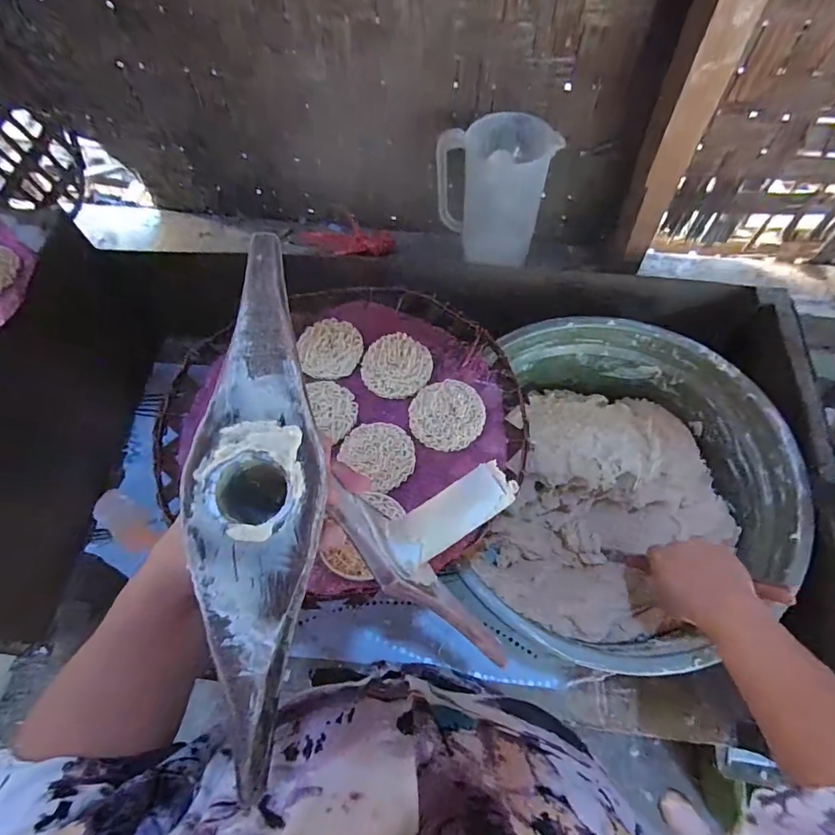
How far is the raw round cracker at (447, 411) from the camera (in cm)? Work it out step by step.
Opposite edges: (408, 415), (486, 415)
Physical size ≈ 8.3 cm
Size in pixels = 486 - 408 = 78 px
Focal length ≈ 460 px
Depth = focal length · physical size / size in pixels = 460 · 8.3 / 78 = 48.9 cm
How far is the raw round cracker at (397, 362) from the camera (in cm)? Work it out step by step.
Opposite edges: (360, 366), (433, 366)
Physical size ≈ 8.2 cm
Size in pixels = 433 - 360 = 73 px
Depth = focal length · physical size / size in pixels = 460 · 8.2 / 73 = 51.7 cm
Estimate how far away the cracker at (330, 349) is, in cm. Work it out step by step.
Opposite edges: (296, 348), (364, 348)
Physical size ≈ 7.8 cm
Size in pixels = 364 - 296 = 68 px
Depth = focal length · physical size / size in pixels = 460 · 7.8 / 68 = 52.8 cm
